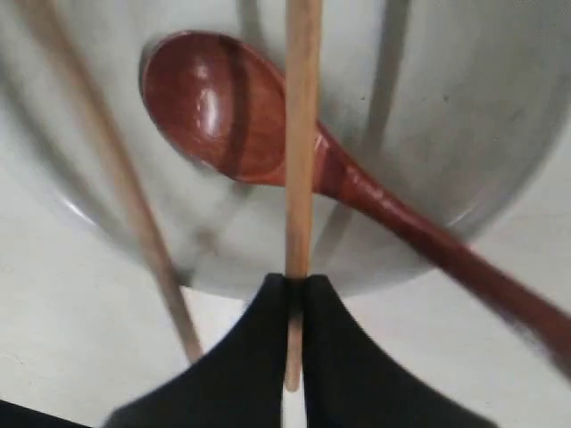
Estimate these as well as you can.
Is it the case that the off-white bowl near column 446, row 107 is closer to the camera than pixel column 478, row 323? yes
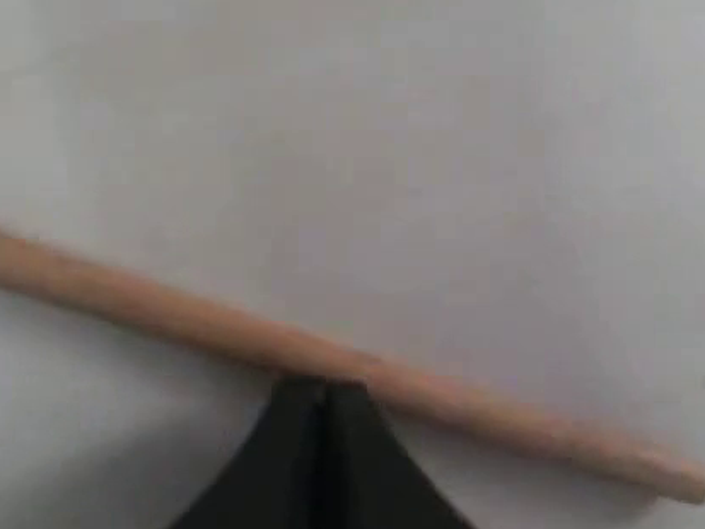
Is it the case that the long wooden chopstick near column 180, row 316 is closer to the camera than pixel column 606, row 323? yes
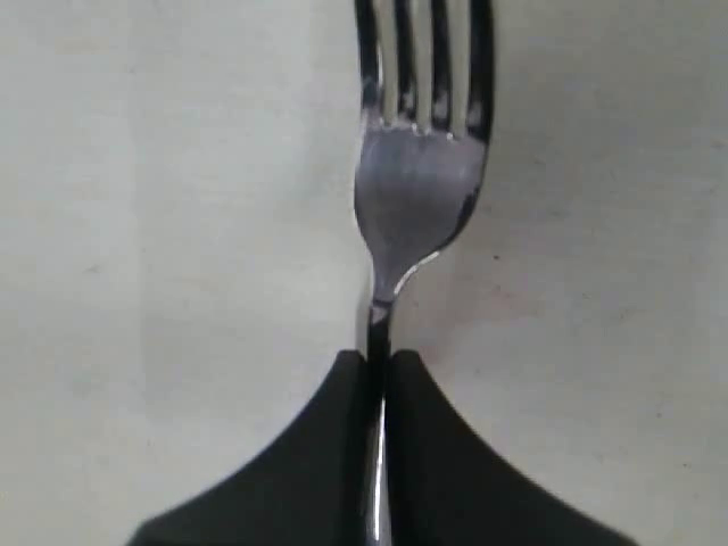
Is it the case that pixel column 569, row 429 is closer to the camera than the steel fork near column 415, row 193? no
